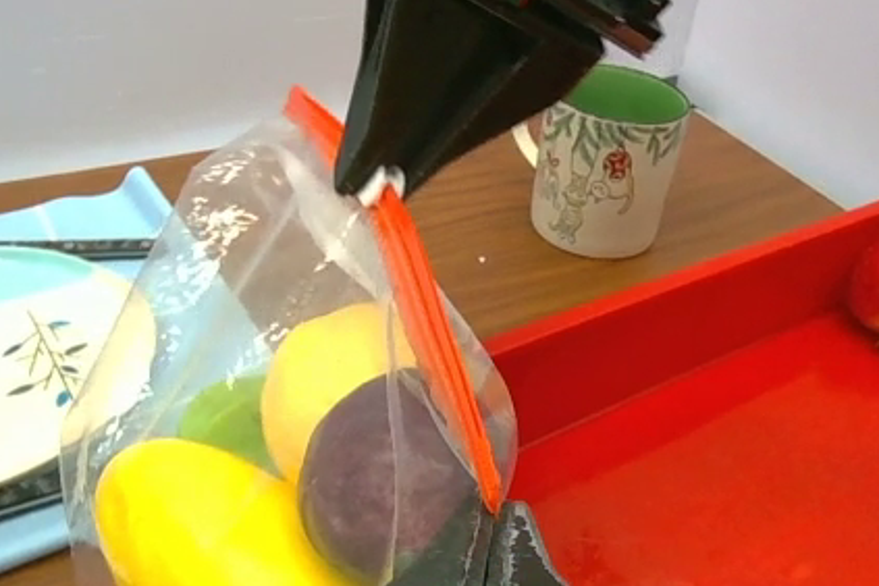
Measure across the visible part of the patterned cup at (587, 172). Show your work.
True span ~ 14.3 cm
Endpoints: (566, 249), (618, 67)
Apparent span = sqrt((618 - 566)**2 + (249 - 67)**2) = 189 px
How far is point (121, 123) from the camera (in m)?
0.621
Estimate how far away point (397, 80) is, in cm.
21.9
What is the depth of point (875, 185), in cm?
76.7
